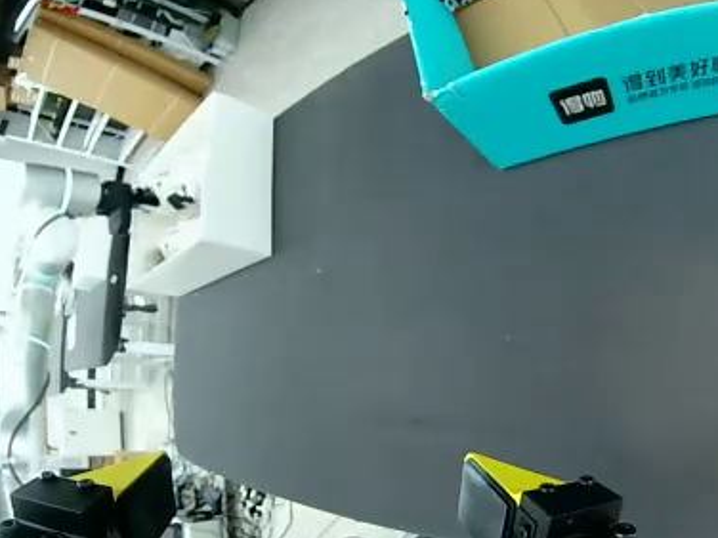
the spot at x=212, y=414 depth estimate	72.9 centimeters.
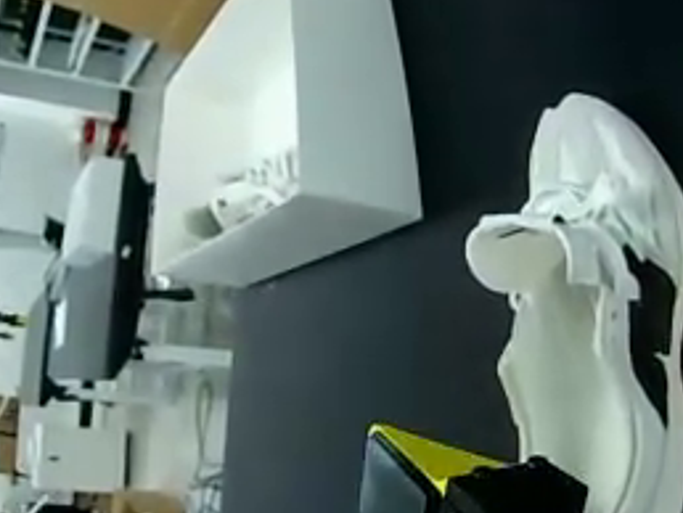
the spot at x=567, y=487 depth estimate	8.7 centimeters.
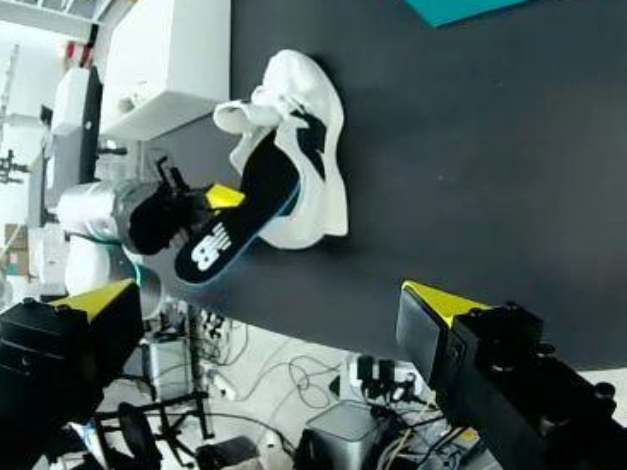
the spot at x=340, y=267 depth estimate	49.3 centimeters.
